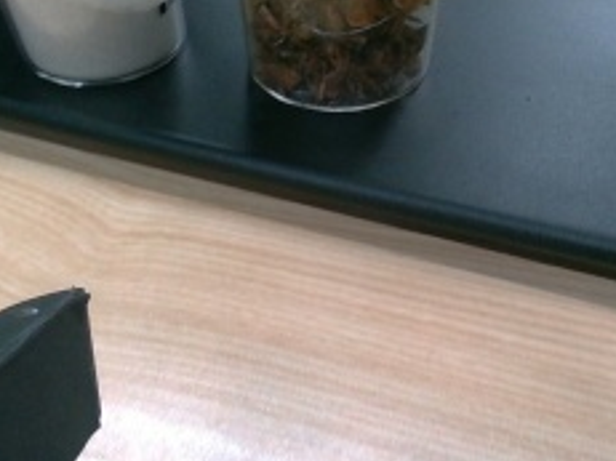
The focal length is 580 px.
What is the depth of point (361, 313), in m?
0.15
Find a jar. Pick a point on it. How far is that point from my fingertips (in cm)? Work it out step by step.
Where the fingertips would meet: pixel (372, 302), depth ~ 11.2 cm
Jar: pixel (89, 3), depth ~ 17.7 cm
Ahead = object depth - fingertip depth = 17.7 - 11.2 = 6.5 cm
Right of the fingertips ~ -8.2 cm
Down from the fingertips ~ -8.8 cm
Straight-line distance = sqrt(ahead**2 + right**2 + down**2) = sqrt(6.5**2 + (-8.2)**2 + (-8.8)**2) = 13.7 cm
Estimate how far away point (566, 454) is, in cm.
12.2
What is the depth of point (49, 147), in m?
0.19
